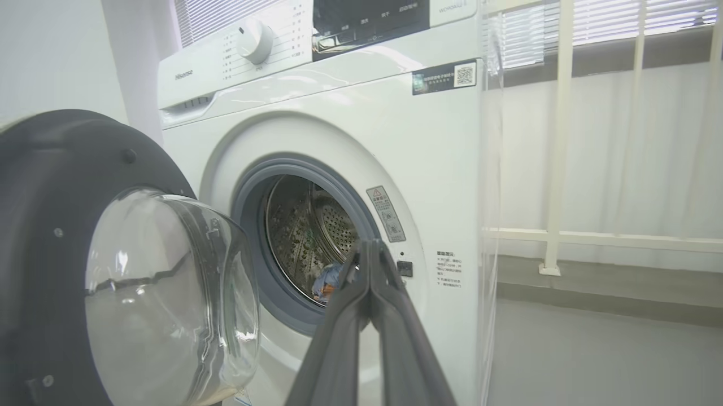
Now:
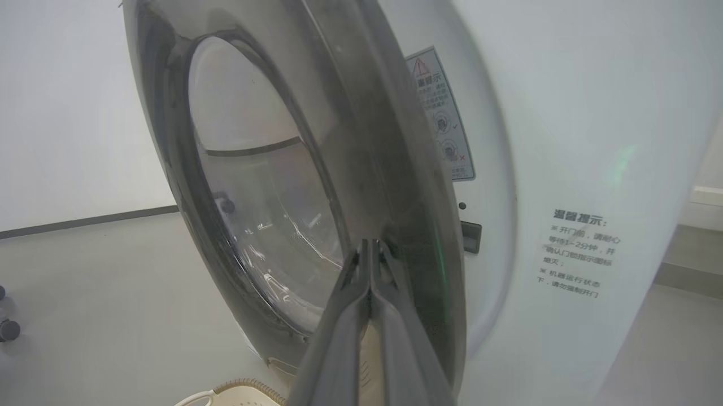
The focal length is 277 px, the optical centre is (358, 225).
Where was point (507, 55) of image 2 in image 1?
[413, 193]
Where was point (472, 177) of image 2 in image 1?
[404, 239]
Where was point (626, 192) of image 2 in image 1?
[458, 242]
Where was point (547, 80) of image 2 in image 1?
[427, 204]
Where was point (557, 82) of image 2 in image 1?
[430, 205]
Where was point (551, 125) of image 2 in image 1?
[431, 219]
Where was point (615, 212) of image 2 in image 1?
[457, 250]
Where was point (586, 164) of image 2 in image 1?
[444, 233]
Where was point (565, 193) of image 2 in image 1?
[440, 244]
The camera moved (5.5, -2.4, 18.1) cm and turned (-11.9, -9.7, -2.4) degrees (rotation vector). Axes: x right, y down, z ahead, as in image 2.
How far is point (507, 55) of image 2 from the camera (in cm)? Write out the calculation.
In image 1: (413, 193)
Lens distortion: small
Without the rotation = (413, 193) rotated by (11.9, 9.7, 2.4) degrees = (471, 133)
Parallax in y = 133 - 55 = 78 px
Pixels from centre = 133 - 225 = -92 px
Depth = (focal length * move down - pixels from centre * move ahead) / parallax = (277 * (-2.4) - (-92) * 18.1) / 78 = (-664.8 - (-1665.2)) / 78 = 1000.4 / 78 = 12.8 cm
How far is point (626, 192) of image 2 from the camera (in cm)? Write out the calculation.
In image 1: (458, 242)
Lens distortion: too large to triangulate
Depth by eye: about 11.2 cm
